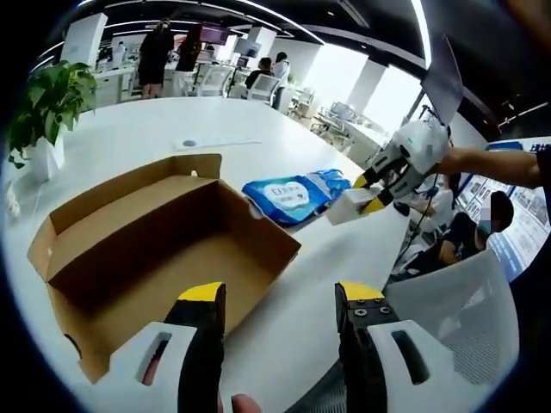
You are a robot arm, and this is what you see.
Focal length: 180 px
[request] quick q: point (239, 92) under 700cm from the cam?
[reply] yes
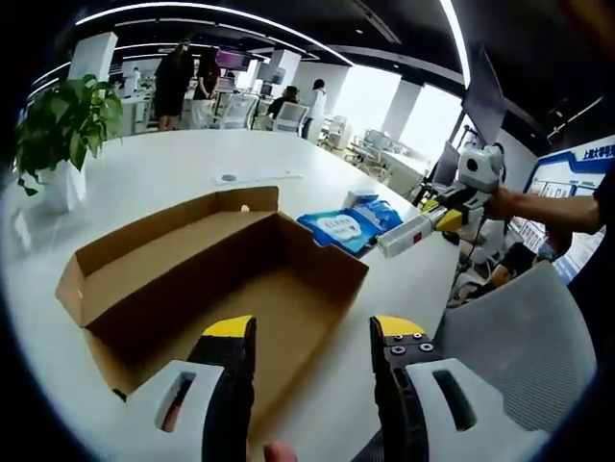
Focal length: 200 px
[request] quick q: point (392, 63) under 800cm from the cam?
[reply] yes
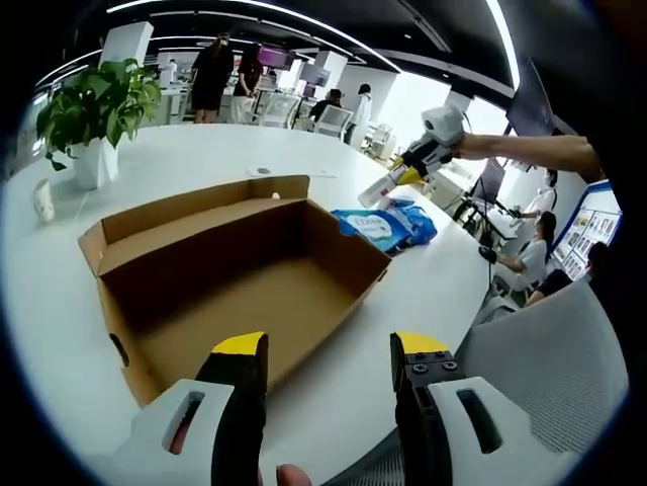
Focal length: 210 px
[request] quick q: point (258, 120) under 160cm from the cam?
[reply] no
